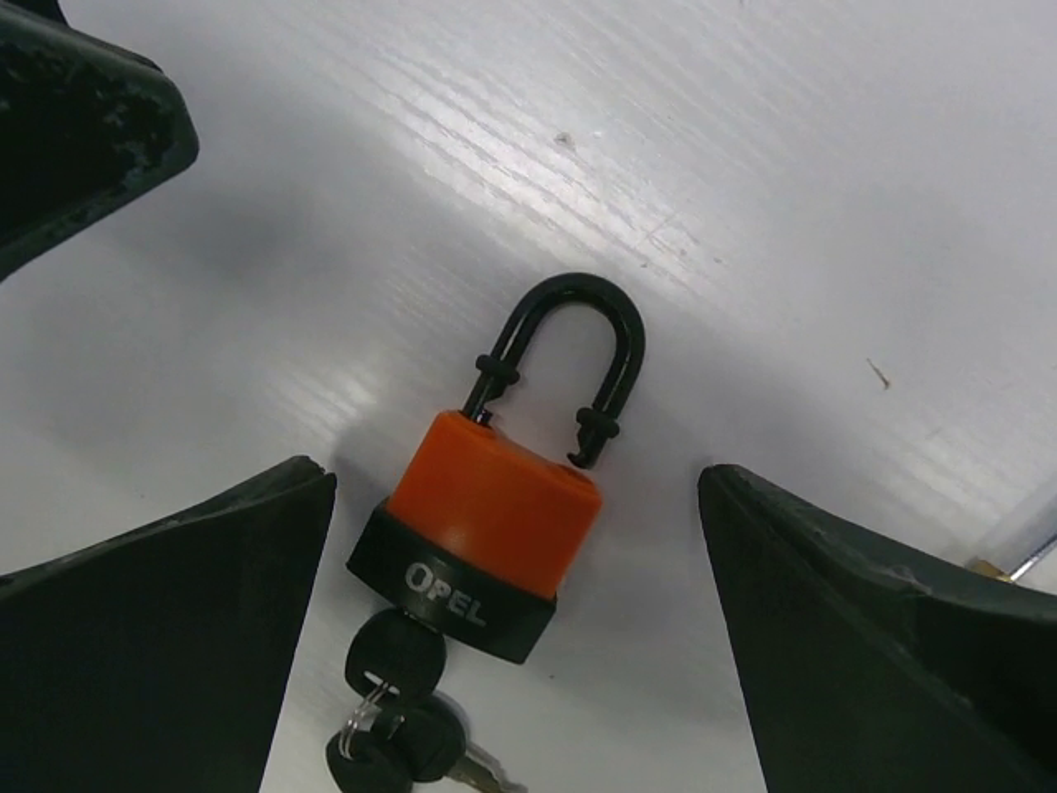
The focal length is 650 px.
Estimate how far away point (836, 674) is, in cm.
8.6
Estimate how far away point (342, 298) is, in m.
0.16
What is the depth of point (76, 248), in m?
0.16
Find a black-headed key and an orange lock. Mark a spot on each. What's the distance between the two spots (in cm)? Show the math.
Black-headed key: pixel (372, 769), depth ≈ 16.3 cm
Orange lock: pixel (471, 546), depth ≈ 14.0 cm
Offset in the image plane ≈ 6.8 cm
Depth offset = 16.3 - 14.0 = 2.3 cm
Total distance = sqrt(offset in the image plane^2 + depth offset^2) = sqrt(6.8^2 + 2.3^2) = 7.2 cm
